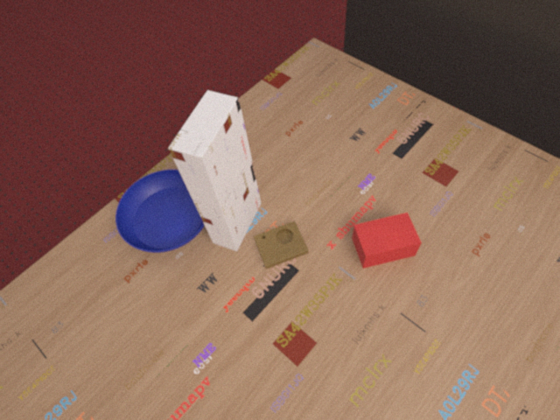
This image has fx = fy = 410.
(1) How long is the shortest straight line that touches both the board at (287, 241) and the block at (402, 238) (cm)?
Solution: 6.6 cm
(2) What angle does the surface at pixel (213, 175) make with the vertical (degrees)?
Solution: 0 degrees
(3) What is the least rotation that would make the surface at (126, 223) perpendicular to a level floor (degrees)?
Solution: 37 degrees
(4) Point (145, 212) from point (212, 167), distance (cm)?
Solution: 24.6 cm
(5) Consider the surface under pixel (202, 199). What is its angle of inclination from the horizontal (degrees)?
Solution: 90 degrees
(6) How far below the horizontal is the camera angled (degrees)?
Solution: 59 degrees
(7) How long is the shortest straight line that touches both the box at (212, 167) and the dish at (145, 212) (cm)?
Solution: 1.4 cm
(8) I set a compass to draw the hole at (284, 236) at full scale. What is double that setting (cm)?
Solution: 2.5 cm
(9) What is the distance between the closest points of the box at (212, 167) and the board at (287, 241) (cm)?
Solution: 1.5 cm
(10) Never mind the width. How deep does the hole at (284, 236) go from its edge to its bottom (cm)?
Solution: 0.7 cm
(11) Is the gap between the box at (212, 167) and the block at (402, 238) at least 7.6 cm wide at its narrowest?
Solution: yes
